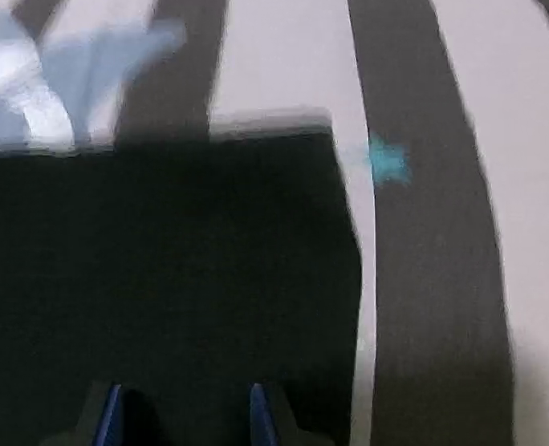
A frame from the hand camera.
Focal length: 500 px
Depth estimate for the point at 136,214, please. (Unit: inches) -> Maybe 6.4 inches.
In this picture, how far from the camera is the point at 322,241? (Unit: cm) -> Roughly 15.2 centimeters.
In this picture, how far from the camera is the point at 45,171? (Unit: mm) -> It's 181 millimeters away.
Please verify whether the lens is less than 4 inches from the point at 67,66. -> Nope.
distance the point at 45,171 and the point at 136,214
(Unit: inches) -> It's about 2.0 inches.
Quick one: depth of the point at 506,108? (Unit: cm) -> Maybe 18.0 centimeters.
